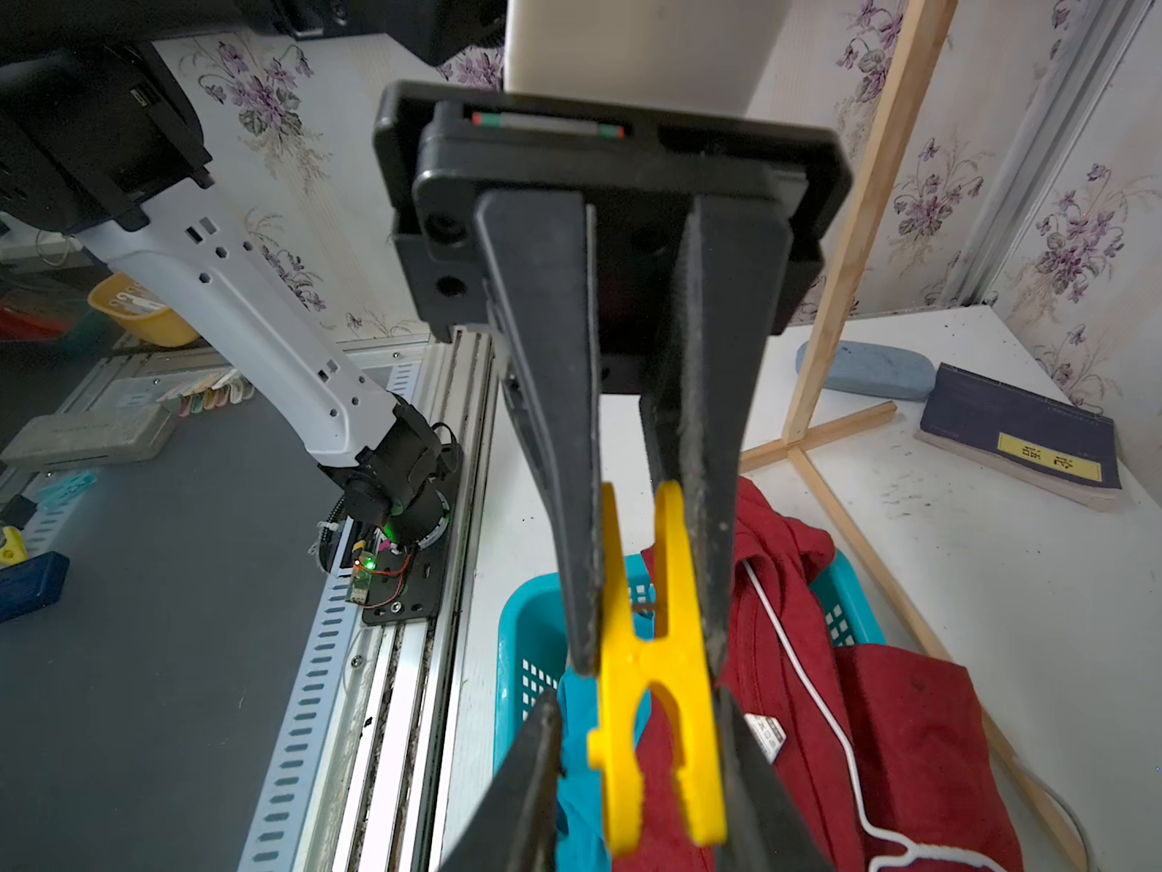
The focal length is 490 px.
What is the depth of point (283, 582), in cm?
49.6
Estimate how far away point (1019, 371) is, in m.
0.629
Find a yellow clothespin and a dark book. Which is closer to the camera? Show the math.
Yellow clothespin: at (650, 653), depth ≈ 8.5 cm
Dark book: at (1022, 433), depth ≈ 55.2 cm
Compare the depths: 8.5 < 55.2
Answer: yellow clothespin
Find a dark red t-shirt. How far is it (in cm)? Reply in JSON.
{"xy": [894, 721], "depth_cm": 29.6}
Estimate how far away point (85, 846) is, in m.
0.373
